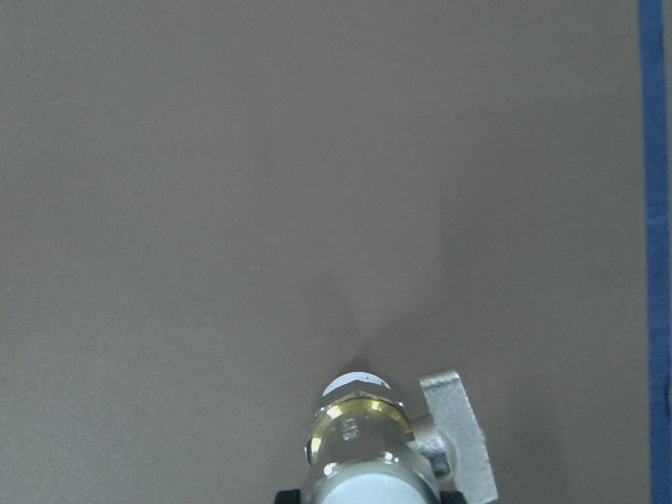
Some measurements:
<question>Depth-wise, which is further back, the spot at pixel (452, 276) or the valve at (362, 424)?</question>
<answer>In terms of distance to the camera, between the spot at pixel (452, 276) and the valve at (362, 424) the larger belongs to the spot at pixel (452, 276).</answer>
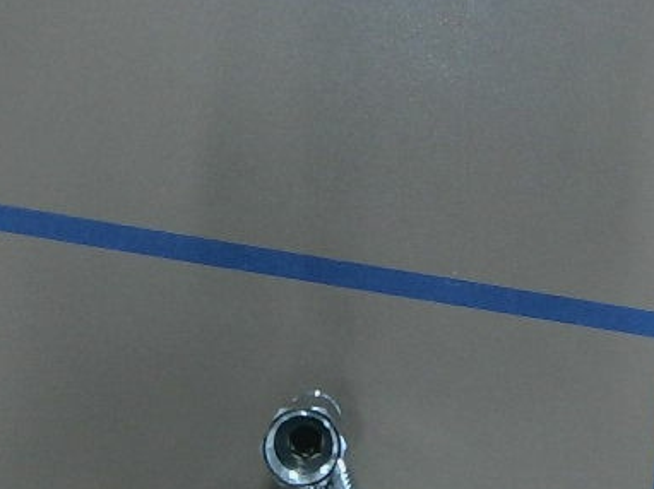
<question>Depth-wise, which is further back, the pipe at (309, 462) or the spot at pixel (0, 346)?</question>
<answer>In terms of distance to the camera, between the pipe at (309, 462) and the spot at pixel (0, 346) the larger belongs to the spot at pixel (0, 346).</answer>
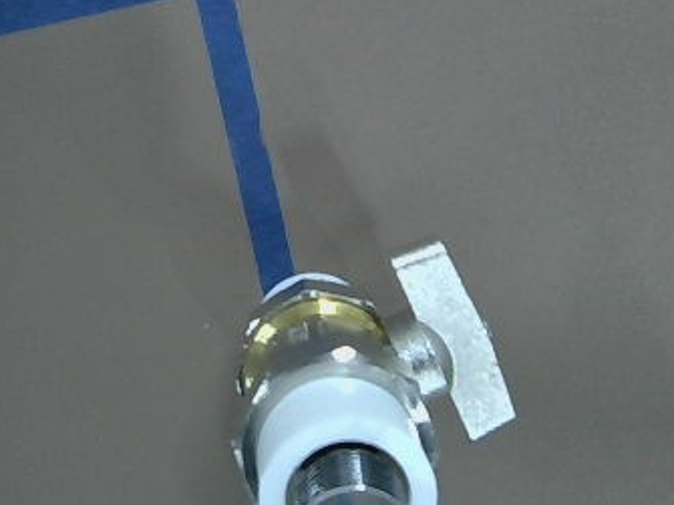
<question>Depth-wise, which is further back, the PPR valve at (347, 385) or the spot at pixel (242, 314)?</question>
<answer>In terms of distance to the camera, between the PPR valve at (347, 385) and the spot at pixel (242, 314) the larger belongs to the spot at pixel (242, 314).</answer>
